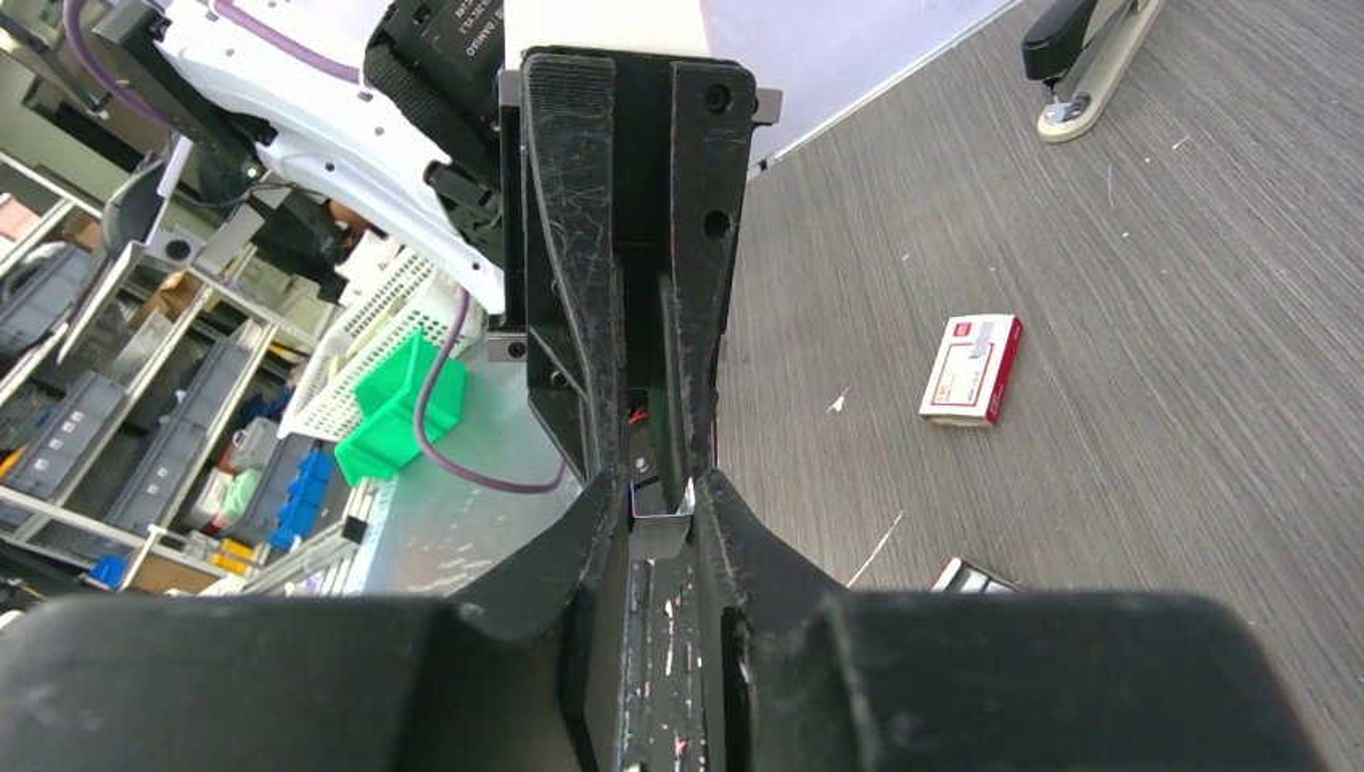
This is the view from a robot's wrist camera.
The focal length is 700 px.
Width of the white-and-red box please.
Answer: Approx. 4 cm
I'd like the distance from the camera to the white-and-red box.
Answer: Approx. 40 cm
